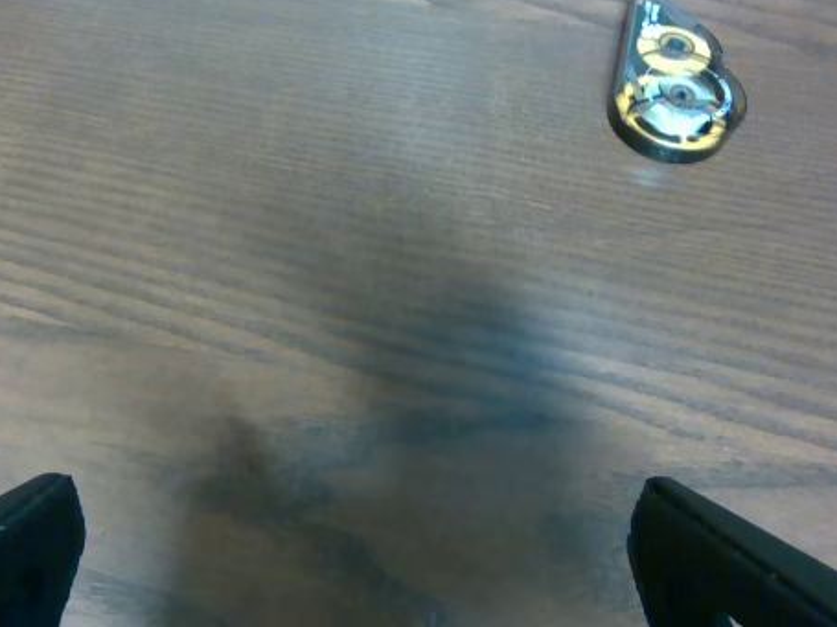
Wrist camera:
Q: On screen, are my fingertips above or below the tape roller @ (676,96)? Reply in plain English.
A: In the frame, the fingertips are below the tape roller @ (676,96).
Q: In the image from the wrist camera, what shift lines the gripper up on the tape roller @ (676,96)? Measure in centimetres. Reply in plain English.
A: The offset is 12.3cm to the right and 4.2cm up.
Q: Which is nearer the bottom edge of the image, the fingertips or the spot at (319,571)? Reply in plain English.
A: The spot at (319,571) is closer to the bottom edge than the fingertips.
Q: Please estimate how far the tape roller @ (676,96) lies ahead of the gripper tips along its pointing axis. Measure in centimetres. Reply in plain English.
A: 16.5cm or so.
